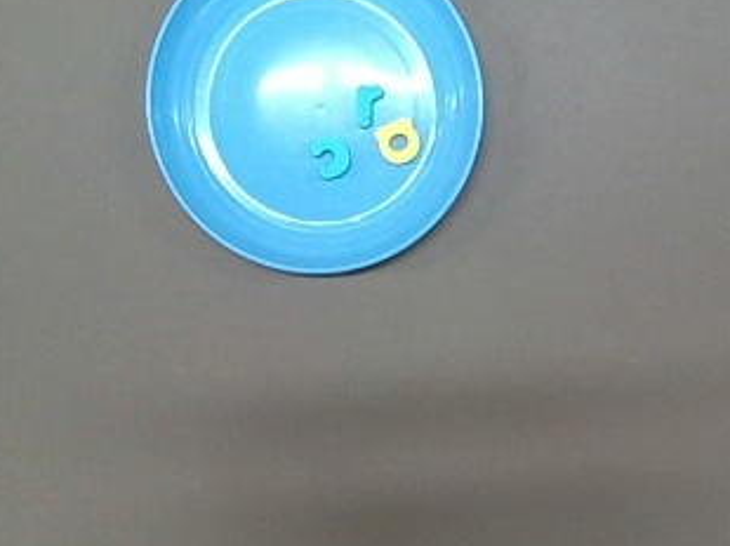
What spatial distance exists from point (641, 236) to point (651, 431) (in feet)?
0.411

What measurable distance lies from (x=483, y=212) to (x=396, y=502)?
194 mm

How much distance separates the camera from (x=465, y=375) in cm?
57.2

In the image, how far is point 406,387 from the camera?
0.576 m

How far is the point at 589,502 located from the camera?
574 mm

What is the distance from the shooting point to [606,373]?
0.565 metres

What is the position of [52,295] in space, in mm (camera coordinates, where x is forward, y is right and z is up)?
(589, -194, -15)

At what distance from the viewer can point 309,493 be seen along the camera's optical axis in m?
0.588

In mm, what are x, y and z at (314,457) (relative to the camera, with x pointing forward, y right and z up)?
(586, -32, -119)

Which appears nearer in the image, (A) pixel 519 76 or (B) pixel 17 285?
(A) pixel 519 76

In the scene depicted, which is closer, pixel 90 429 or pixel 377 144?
pixel 377 144

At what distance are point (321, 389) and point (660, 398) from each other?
0.707ft

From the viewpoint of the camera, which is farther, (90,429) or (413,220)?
(90,429)

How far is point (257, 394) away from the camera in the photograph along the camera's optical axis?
585 mm

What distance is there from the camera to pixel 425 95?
21.69 inches

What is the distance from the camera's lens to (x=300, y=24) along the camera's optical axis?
0.552 meters

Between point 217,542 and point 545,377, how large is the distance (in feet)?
0.781

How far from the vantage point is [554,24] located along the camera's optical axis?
54.7 centimetres

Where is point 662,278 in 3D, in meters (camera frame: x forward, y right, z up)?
(0.556, 0.186, -0.004)

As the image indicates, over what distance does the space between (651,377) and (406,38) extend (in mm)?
258

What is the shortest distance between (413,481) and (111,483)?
0.195 metres
